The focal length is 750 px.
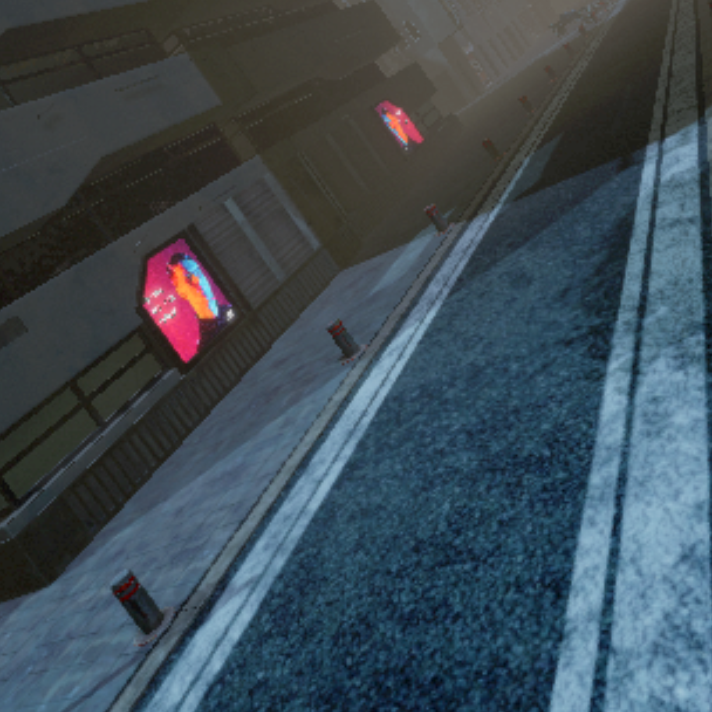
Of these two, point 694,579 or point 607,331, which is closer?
point 694,579

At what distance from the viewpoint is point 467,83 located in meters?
45.0

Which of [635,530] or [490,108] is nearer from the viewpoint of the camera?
[635,530]

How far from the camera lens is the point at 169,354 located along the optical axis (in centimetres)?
1310

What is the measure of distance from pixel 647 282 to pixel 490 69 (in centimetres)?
4682

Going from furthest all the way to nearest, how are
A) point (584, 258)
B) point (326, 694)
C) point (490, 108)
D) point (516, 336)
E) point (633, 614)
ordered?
point (490, 108), point (584, 258), point (516, 336), point (326, 694), point (633, 614)

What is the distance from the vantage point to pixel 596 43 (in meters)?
29.8

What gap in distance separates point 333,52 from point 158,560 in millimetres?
19955

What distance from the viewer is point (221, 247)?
15217 mm

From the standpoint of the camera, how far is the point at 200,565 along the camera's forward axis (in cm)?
761

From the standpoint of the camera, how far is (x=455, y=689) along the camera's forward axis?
4.28 meters

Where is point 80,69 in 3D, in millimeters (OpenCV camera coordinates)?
(-6316, -6587, 15754)

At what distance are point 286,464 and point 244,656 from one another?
3.10m

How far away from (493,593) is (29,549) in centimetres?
747

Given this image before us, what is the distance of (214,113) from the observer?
58.4 ft

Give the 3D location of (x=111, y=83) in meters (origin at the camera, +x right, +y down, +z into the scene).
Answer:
(-5.10, -5.68, 14.41)

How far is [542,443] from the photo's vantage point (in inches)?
232

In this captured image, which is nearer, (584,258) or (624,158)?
(584,258)

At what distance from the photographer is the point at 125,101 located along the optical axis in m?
14.5

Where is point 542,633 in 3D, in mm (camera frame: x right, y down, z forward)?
(909, 1376, 4271)

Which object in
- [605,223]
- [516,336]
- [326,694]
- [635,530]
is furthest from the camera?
[605,223]

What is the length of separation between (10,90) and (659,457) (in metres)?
14.0

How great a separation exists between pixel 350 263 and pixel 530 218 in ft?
24.1
